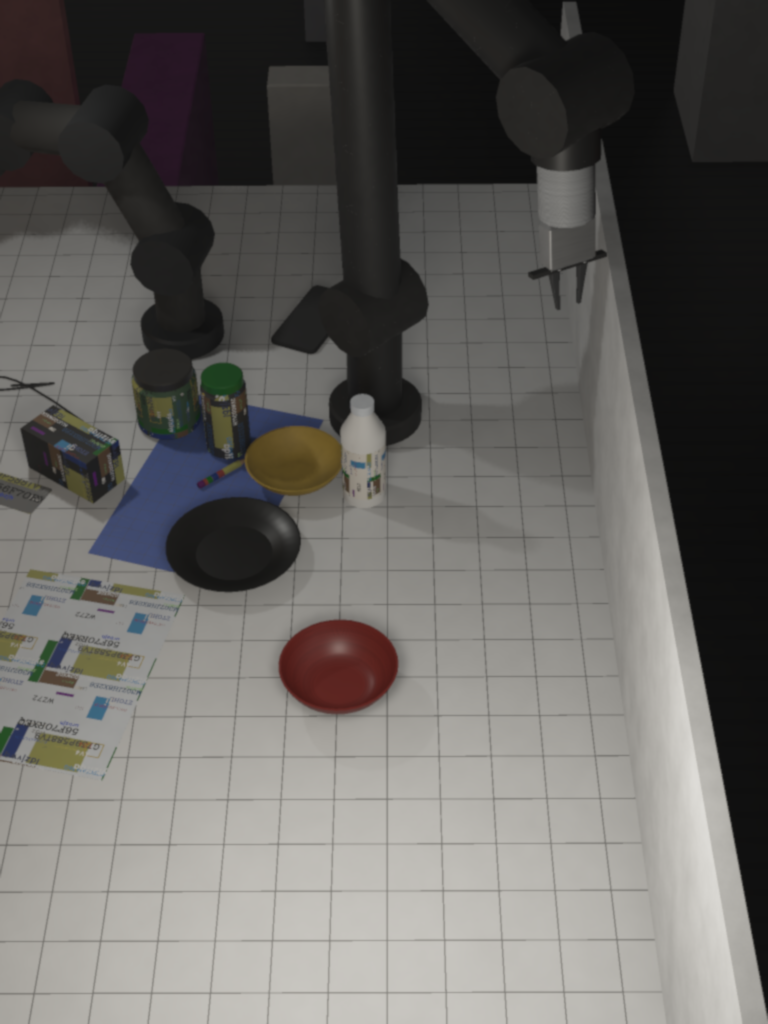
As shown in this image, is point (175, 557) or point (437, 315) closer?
point (175, 557)

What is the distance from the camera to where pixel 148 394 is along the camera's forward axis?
2.17 metres

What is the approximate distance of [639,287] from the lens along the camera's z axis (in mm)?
3960

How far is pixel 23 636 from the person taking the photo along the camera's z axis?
1958mm

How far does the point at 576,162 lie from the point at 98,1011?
101.1 centimetres

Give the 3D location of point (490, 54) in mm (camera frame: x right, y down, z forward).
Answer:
(113, -486, 1682)

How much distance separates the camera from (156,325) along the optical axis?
2.36 metres

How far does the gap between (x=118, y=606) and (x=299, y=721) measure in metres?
0.30

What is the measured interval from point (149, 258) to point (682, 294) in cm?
201.4

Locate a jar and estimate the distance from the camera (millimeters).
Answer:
(166,394), 2164 millimeters

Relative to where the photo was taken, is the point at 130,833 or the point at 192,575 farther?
the point at 192,575

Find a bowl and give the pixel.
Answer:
(338,666)

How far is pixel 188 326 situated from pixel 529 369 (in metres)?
0.51

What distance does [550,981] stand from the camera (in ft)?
5.28

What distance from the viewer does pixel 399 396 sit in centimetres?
220.5

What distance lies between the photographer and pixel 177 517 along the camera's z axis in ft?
6.92

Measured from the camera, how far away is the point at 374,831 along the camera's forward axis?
68.67 inches

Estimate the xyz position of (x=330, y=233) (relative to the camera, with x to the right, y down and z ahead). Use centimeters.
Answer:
(-8.8, -45.7, 259.6)

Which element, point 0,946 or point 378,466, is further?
point 378,466
